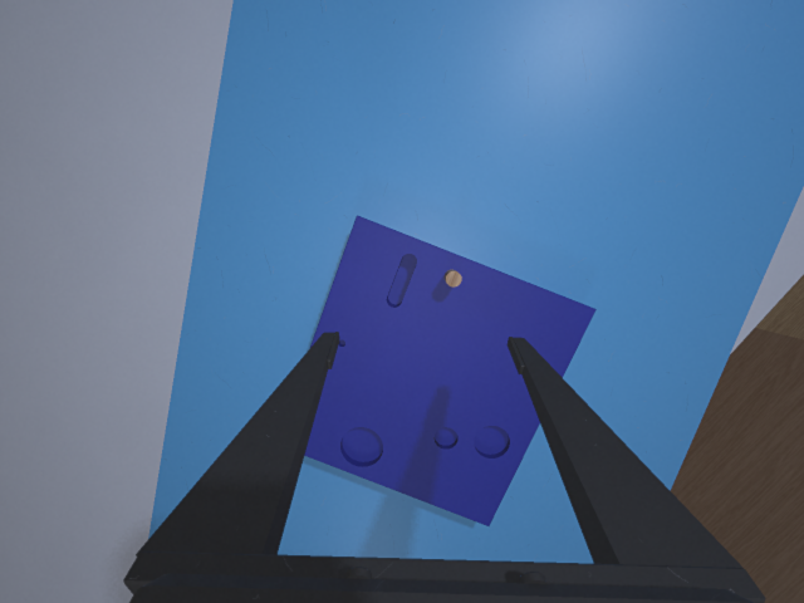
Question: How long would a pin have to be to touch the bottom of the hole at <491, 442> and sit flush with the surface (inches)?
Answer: ~0.2 in

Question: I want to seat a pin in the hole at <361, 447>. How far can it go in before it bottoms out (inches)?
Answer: ~0.2 in

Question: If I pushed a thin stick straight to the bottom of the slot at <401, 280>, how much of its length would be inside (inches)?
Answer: ~0.5 in

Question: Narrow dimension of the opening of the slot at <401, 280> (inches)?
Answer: ~0.4 in

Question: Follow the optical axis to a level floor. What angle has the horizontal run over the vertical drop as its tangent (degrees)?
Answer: ~10 degrees

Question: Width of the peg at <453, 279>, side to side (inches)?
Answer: ~0.3 in

